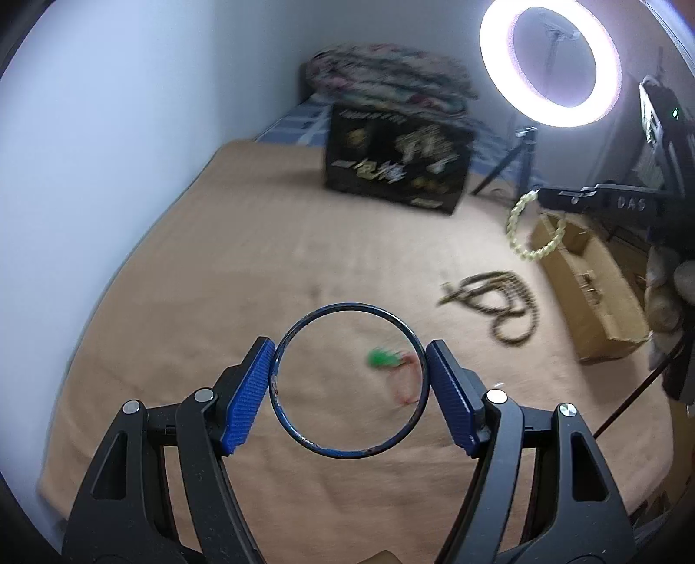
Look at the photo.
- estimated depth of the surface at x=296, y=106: 0.979 metres
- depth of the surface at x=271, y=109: 0.730 metres
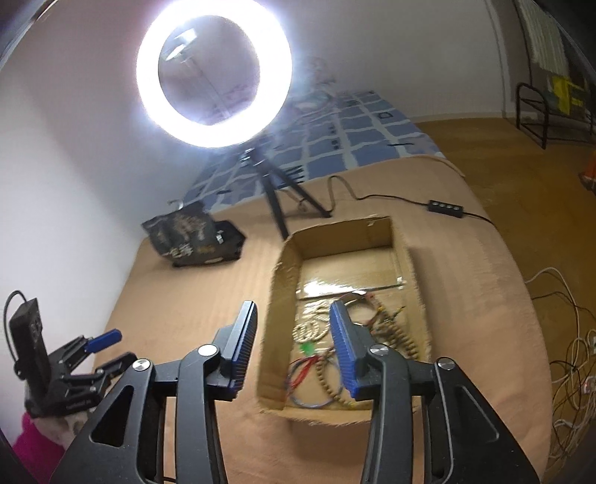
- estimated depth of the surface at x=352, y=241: 0.348 metres
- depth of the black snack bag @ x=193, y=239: 0.460 metres
